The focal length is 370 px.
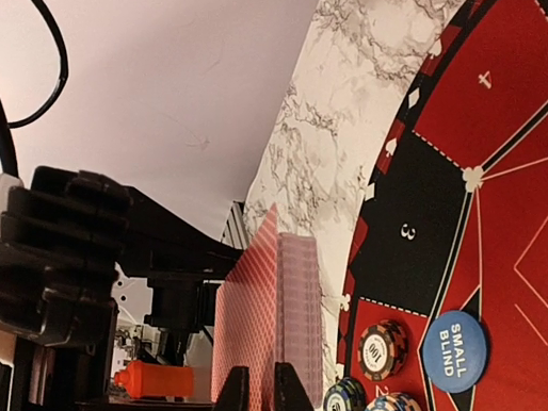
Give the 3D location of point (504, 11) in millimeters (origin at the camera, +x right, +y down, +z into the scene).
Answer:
(147, -120, 177)

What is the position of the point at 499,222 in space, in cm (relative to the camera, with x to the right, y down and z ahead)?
(12.4, 1.0, 17.6)

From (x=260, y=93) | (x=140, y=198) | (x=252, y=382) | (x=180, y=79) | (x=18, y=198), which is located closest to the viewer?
(x=18, y=198)

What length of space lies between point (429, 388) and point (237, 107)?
49.9 cm

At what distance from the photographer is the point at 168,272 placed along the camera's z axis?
0.180m

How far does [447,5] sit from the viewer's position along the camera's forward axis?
22.9 cm

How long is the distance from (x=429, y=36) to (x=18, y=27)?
55.7cm

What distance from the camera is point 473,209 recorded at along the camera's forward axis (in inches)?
7.67

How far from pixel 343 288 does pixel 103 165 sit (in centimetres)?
48.5

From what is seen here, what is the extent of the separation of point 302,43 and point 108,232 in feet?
1.761

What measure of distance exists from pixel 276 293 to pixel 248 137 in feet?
1.717

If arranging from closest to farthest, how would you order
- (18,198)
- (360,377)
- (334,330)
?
(18,198) < (360,377) < (334,330)

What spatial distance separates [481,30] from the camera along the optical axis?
7.72 inches

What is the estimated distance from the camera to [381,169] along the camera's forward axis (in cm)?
28.7

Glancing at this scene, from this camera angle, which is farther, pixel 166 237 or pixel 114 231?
pixel 166 237

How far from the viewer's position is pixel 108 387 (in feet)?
0.491

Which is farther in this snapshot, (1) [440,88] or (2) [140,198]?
(1) [440,88]

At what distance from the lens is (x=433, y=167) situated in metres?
0.232

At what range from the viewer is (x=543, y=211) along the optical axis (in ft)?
0.496

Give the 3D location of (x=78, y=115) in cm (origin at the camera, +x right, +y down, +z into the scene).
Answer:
(-32.1, -14.7, 53.4)

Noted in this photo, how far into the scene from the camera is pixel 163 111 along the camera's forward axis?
1.849 feet

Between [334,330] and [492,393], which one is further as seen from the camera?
[334,330]

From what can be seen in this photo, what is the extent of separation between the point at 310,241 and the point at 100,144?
551 mm
